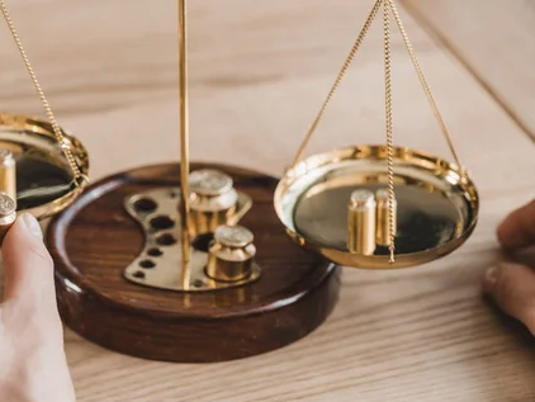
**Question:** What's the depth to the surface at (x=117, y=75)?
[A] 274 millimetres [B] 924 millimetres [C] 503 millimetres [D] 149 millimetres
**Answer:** B

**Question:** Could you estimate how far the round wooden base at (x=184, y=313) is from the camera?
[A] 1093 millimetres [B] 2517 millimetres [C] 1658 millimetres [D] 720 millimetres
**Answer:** D

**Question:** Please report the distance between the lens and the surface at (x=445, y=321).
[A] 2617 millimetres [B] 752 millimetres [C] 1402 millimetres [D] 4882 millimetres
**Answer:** B

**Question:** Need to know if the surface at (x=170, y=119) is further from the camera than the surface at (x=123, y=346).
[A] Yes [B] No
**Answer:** A

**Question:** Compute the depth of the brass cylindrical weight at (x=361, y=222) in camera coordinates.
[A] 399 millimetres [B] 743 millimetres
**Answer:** B

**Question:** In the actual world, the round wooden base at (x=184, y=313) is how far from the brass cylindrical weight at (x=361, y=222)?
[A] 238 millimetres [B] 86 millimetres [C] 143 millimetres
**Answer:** B

